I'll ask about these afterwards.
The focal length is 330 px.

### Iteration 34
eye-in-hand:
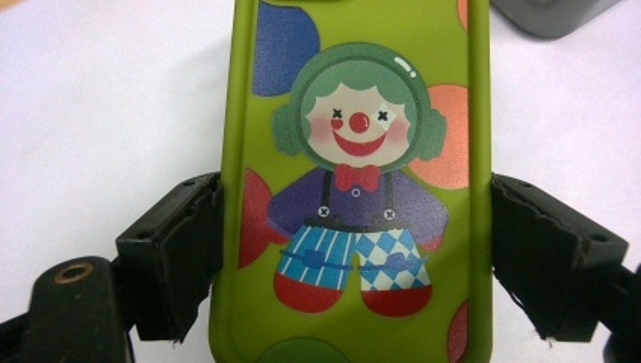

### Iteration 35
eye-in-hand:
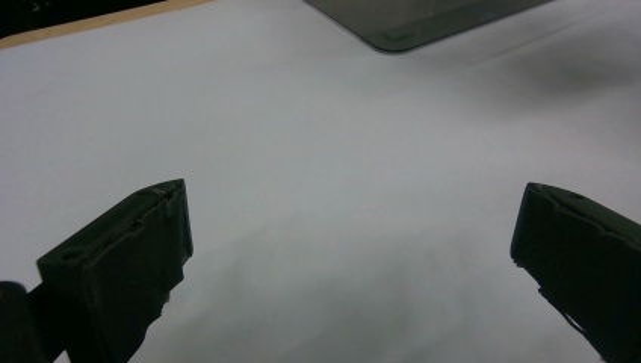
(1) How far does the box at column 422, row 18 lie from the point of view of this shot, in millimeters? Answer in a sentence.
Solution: Its depth is about 299 millimeters.
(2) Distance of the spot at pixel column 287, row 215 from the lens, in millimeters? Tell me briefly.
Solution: Approximately 165 millimeters.
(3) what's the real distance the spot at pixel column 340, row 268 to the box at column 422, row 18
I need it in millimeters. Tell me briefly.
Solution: Roughly 257 millimeters in a straight line.
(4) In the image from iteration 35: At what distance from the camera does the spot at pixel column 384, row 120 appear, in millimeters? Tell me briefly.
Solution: 210 millimeters, roughly.
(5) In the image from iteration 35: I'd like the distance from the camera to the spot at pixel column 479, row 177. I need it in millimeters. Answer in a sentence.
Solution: It's roughly 175 millimeters from the lens.
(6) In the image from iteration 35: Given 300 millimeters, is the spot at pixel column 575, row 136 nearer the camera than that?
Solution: yes
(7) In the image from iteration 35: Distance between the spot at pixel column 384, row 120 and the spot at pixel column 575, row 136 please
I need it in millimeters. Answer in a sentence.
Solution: They're about 112 millimeters apart.
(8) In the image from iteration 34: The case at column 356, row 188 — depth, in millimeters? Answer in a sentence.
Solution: The case at column 356, row 188 sits about 82 millimeters away.
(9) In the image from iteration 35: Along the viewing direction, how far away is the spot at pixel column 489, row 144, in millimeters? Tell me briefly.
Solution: 191 millimeters, roughly.
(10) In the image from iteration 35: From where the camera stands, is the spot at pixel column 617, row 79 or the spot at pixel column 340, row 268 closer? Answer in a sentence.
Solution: The spot at pixel column 340, row 268 is closer.
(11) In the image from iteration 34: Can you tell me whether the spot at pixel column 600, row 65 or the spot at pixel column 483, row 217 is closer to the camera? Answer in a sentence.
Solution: The spot at pixel column 483, row 217 is nearer.
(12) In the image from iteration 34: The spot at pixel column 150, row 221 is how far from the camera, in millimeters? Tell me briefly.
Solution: Depth: 66 millimeters.
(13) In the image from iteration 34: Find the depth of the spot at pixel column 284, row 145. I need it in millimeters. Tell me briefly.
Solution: 84 millimeters, roughly.
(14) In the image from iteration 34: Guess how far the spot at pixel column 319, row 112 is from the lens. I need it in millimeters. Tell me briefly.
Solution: About 85 millimeters.
